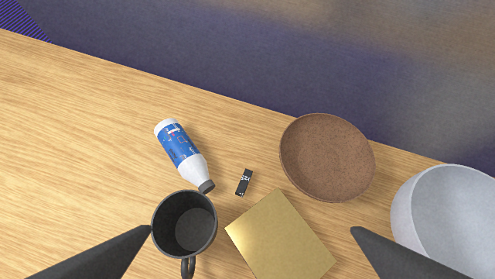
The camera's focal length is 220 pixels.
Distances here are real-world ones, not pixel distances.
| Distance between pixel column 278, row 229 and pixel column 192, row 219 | 15.6 centimeters |
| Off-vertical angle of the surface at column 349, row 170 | 63° |
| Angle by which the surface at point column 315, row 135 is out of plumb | 64° |
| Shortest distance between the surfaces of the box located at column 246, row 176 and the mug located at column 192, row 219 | 5.3 centimeters |
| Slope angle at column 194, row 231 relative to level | 0° |
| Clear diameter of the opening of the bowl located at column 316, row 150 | 18.4 centimeters |
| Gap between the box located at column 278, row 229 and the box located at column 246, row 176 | 2.6 centimeters |
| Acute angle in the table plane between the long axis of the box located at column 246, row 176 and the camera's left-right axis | 68° |
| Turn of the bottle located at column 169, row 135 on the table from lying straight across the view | 53° |
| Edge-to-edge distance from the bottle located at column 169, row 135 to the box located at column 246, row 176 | 3.9 centimeters |
